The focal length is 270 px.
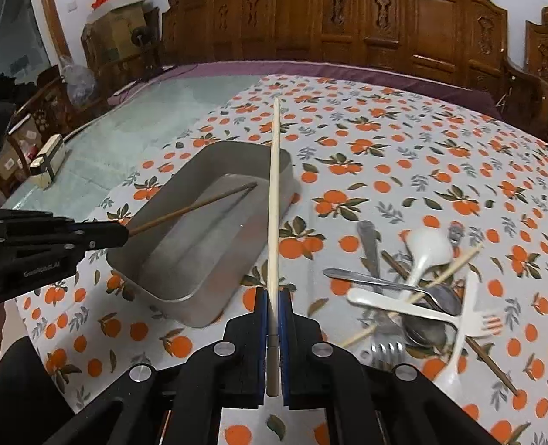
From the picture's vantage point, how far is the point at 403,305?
0.20 meters

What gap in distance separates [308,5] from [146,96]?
0.92 meters

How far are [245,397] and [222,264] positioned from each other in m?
0.15

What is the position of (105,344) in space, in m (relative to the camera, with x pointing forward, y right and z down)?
(0.214, -0.172, 0.122)

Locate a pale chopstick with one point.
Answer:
[274,197]

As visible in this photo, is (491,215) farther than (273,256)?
Yes

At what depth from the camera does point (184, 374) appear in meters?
0.06

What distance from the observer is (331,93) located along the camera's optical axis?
0.54 m

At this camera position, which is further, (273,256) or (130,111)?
(130,111)

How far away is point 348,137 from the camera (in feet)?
1.33

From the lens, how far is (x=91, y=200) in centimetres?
39.7

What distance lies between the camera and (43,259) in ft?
0.34

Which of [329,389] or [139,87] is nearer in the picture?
[329,389]

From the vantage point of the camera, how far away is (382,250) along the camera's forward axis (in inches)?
9.99

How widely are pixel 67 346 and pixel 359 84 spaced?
0.75m

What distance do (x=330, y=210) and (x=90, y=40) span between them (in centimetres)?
211.6

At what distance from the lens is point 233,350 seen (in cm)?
7.6

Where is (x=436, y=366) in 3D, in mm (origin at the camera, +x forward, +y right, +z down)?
(168, 134, 117)
